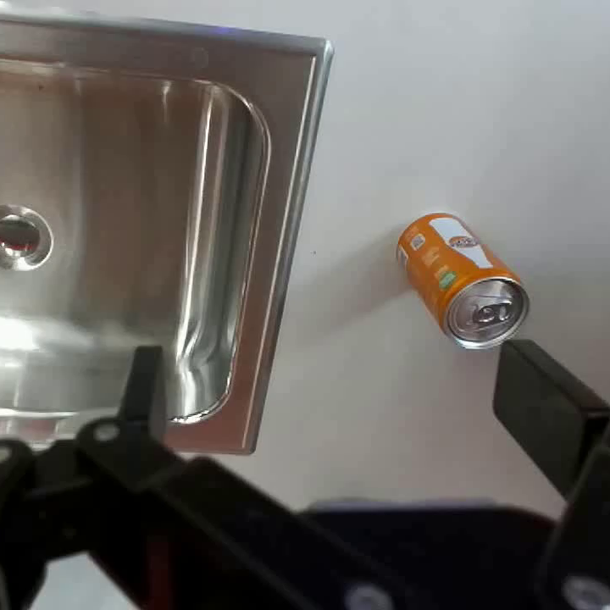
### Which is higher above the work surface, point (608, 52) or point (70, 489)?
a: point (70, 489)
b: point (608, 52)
a

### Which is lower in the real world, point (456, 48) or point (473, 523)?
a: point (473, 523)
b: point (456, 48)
b

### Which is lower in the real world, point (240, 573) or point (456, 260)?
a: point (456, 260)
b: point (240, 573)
a

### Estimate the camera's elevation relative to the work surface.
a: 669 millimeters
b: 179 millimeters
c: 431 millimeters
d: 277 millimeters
c

